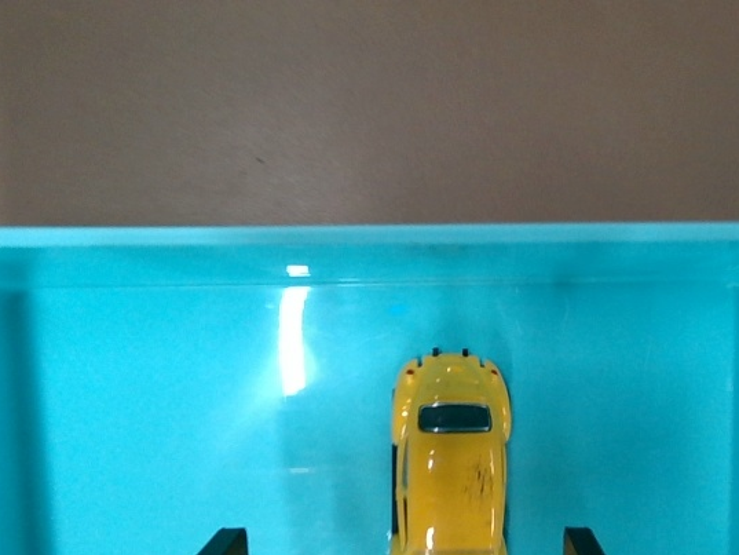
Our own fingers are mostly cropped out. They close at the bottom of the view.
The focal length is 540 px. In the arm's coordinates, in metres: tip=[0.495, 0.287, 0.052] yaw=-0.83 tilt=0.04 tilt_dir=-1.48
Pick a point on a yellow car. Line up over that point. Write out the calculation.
Yellow car: at (453, 419)
Going straight down, the gripper lands at: (408, 512)
Offset right in the picture ~ 0.016 m
Offset up in the picture ~ 0.031 m
Picture right, in the arm's axes = (cos(yaw), sin(yaw)) = (cos(-0.83), sin(-0.83)) = (0.675, -0.738)
Picture up, in the arm's axes = (-sin(yaw), cos(yaw)) = (0.738, 0.675)
Move = offset right * picture right + offset up * picture up = 0.016 * (0.675, -0.738) + 0.031 * (0.738, 0.675) = (0.034, 0.009) m
Goal = tip + move = (0.495, 0.287) + (0.034, 0.009) = (0.529, 0.296) m
Distance to move = sqrt(0.034**2 + 0.009**2) = 0.035 m
Lined up to begin with (within 0.02 m)? 0.035 >= 0.02, so no
